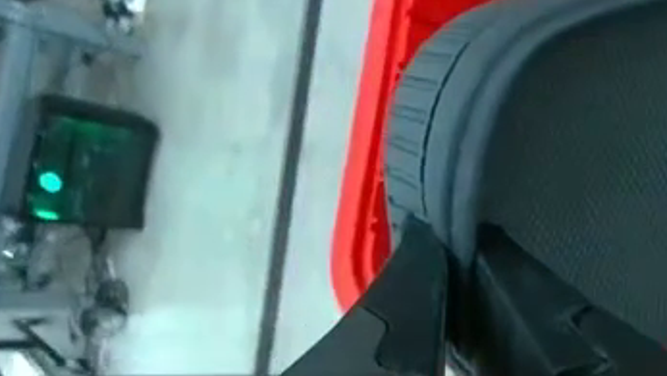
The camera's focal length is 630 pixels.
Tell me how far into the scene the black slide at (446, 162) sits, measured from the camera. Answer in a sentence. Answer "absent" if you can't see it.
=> The black slide at (446, 162) is at a depth of 10 centimetres.
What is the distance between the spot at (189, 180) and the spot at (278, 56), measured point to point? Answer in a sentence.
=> The segment joining the spot at (189, 180) and the spot at (278, 56) has a length of 62 centimetres.
